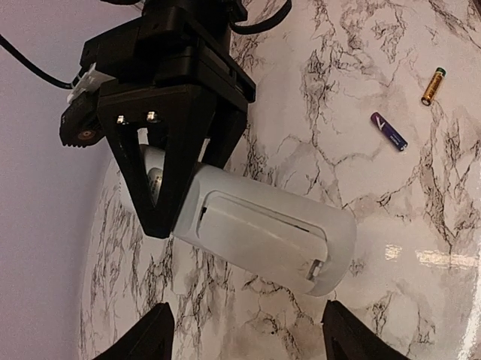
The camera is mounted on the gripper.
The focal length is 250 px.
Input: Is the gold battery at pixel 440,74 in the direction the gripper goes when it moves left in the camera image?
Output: no
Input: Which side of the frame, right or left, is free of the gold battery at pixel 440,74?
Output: left
